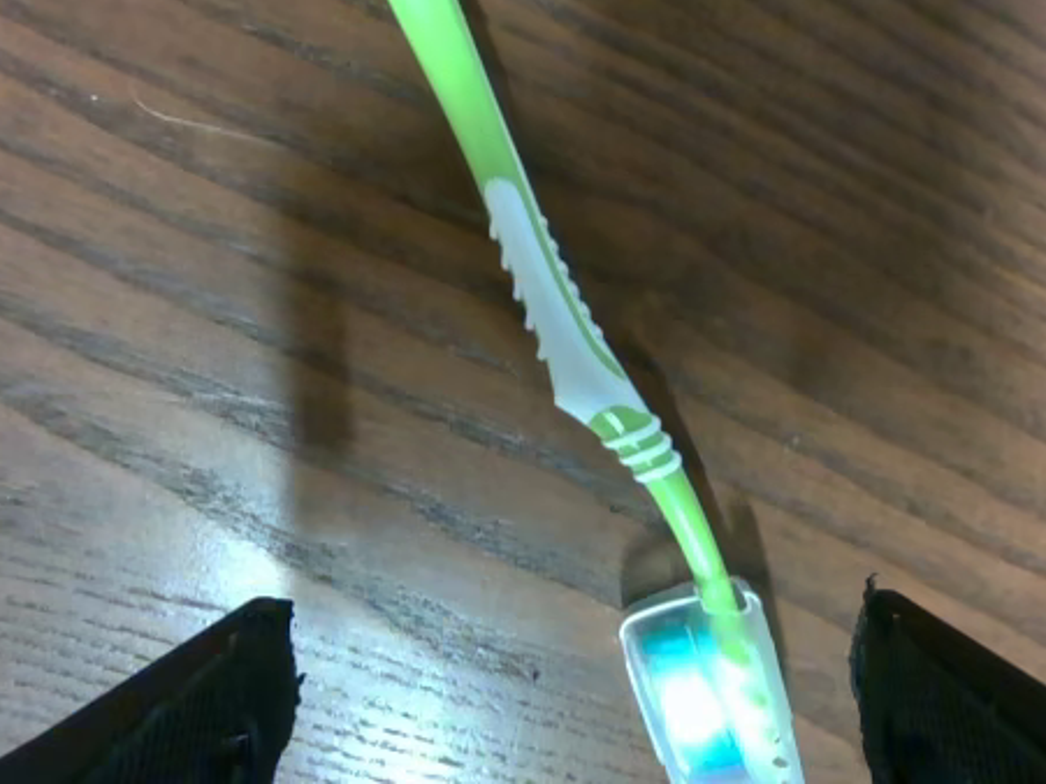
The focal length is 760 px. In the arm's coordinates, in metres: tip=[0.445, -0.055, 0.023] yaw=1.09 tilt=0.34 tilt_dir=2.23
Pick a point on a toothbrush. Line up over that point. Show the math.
Toothbrush: at (597, 397)
Spot straight below the gripper: (527, 542)
Offset right in the image ≈ 0.011 m
Offset up in the image ≈ 0.025 m
Image right, in the arm's axes = (cos(yaw), sin(yaw)) = (cos(1.09), sin(1.09)) = (0.462, 0.887)
Image up, in the arm's axes = (-sin(yaw), cos(yaw)) = (-0.887, 0.462)
Move = offset right · image right + offset up · image up = 0.011 · (0.462, 0.887) + 0.025 · (-0.887, 0.462) = (-0.017, 0.021) m
New position = tip + move = (0.445, -0.055) + (-0.017, 0.021) = (0.428, -0.034) m
Length of the move = √((-0.017)² + 0.021²) = 0.027 m
Lined up to begin with (within 0.02 m)? 0.027 ≥ 0.02, so no
